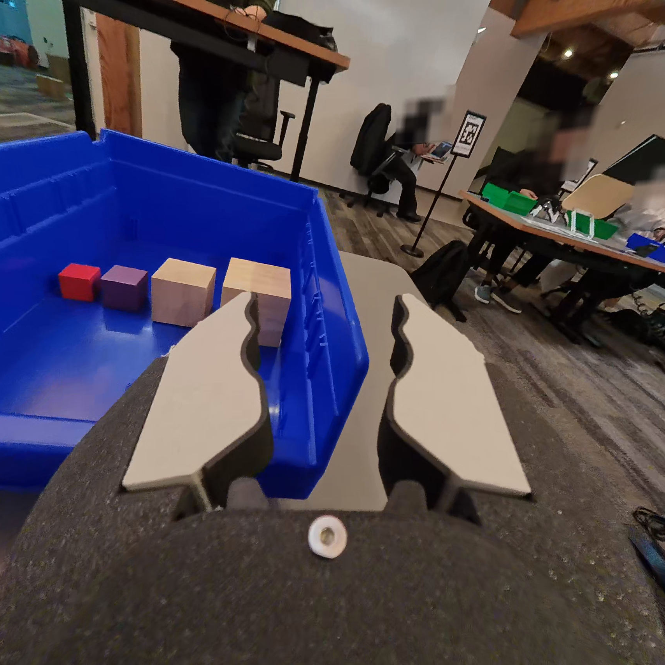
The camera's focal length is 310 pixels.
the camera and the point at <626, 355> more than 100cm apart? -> Yes.
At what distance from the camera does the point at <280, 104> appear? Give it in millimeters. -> 3427mm.
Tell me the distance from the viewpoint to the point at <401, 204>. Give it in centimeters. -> 395.4cm.
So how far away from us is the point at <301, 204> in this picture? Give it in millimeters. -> 337mm.
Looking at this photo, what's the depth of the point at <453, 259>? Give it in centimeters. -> 213.2cm.
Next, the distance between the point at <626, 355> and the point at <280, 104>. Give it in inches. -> 162.1in.
